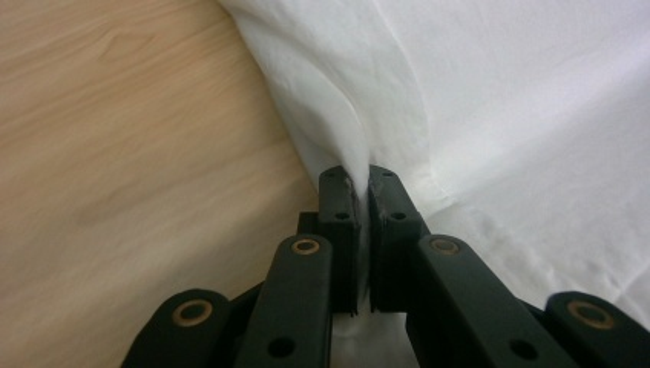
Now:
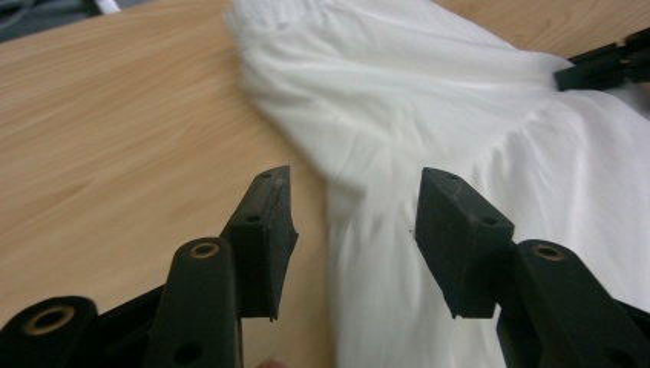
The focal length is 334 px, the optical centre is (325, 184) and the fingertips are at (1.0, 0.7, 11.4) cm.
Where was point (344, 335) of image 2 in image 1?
out of view
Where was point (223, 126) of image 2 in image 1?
[174, 44]
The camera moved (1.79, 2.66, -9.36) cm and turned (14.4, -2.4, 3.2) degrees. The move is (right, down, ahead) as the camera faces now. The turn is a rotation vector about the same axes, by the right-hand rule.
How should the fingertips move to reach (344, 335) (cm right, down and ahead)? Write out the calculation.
In image 1: out of view, so can't triangulate
Depth ~ 16.3 cm
Right of the camera = (x - centre x) * depth / focal length = (344 - 325) * 16.3 / 334 = 0.9 cm
Down from the camera = (y - centre y) * depth / focal length = (335 - 184) * 16.3 / 334 = 7.4 cm
Offset = (right, down, depth) - fingertips = (0.9, 7.4, 16.3) - (1.0, 0.7, 11.4) = (-0.1, 6.7, 4.9) cm
Between the fingers? no
